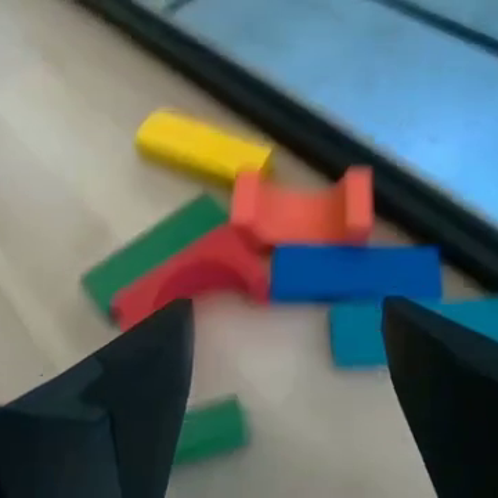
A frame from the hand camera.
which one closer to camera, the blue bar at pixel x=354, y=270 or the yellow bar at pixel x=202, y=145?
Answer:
the blue bar
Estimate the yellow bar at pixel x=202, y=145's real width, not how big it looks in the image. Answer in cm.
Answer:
3.0 centimetres
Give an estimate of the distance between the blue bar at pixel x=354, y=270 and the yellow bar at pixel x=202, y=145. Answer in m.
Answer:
0.105 metres
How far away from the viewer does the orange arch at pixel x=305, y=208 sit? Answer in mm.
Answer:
214 millimetres
